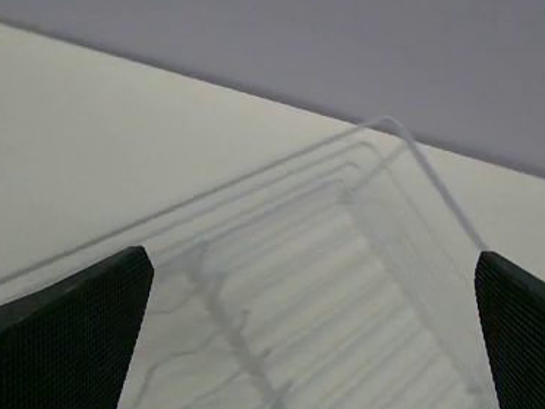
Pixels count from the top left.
estimated depth of pixel <192, 255> - 51 cm
pixel <444, 241> distance to camera - 65 cm
pixel <233, 109> distance from lens - 61 cm
farther from lens, pixel <459, 236> or pixel <186, 261> - Pixel <459, 236>
sensor-to-pixel <531, 166> distance - 78 cm
